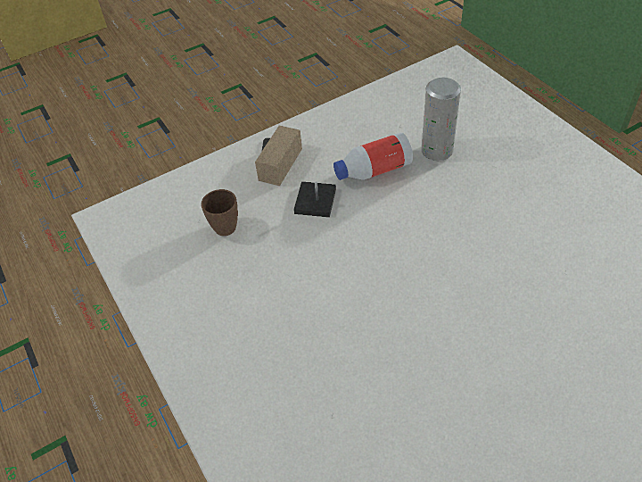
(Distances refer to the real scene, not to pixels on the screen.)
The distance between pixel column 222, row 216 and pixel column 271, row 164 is 5.3 in.
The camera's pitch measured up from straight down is 40 deg.
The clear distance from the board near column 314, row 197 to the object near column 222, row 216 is 3.4 in.
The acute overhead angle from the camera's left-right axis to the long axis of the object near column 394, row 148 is 23 deg.
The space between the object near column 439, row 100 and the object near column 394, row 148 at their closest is 1.3 in.
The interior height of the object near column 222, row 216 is 2.2 in.
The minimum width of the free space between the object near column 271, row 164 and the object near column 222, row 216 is 3.3 in.
